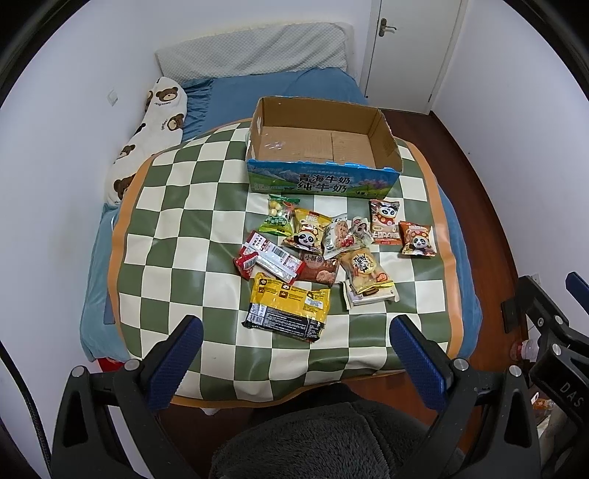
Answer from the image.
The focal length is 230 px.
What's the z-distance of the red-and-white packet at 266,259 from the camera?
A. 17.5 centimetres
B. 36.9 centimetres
B
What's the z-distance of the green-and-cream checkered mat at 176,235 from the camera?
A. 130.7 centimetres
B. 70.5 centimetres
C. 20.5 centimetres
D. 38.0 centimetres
D
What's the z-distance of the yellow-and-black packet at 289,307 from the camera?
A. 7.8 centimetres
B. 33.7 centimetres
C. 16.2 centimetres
B
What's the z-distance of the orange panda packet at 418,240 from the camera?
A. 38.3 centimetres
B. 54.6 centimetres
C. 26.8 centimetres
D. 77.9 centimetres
A
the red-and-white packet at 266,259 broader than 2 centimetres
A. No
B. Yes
B
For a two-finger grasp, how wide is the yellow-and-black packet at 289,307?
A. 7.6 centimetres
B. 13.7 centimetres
A
